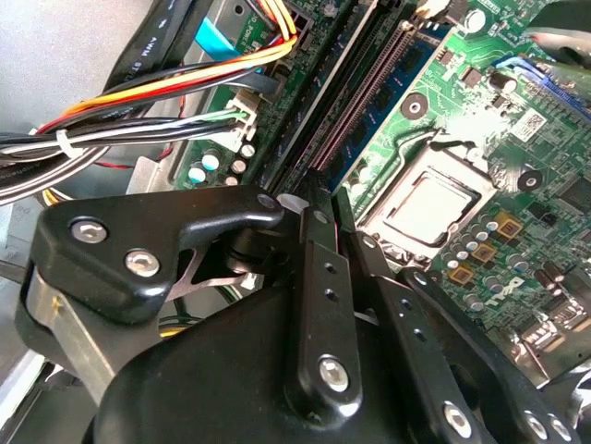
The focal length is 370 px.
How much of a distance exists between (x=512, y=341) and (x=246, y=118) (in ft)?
0.752

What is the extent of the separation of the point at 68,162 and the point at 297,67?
0.307ft

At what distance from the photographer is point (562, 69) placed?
12.1 cm

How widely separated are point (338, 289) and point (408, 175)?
4.08 inches

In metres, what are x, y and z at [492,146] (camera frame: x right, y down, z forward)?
(0.094, -0.034, 0.172)

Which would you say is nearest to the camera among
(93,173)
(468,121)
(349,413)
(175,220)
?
(349,413)

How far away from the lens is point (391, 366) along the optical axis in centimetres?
8.2

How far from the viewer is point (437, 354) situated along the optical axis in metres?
0.083

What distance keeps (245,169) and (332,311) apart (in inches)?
3.98

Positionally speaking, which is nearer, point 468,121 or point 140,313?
point 140,313

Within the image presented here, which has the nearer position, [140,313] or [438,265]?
[140,313]

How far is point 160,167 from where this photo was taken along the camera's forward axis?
18.8cm

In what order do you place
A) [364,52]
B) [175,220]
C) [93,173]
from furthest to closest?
1. [93,173]
2. [364,52]
3. [175,220]

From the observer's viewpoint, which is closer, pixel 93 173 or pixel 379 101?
pixel 379 101

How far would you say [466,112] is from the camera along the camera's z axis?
163 millimetres

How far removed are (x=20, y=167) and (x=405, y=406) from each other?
132 millimetres

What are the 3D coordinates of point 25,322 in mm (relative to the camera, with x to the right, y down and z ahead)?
(-59, 22, 79)

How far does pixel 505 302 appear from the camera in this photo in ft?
0.747

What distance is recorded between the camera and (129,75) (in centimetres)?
10.8

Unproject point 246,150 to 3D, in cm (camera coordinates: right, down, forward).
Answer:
(-2.1, -3.0, 16.2)

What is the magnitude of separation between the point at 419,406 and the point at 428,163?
0.127 metres

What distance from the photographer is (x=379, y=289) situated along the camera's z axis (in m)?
0.101

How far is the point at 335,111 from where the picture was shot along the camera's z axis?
158mm
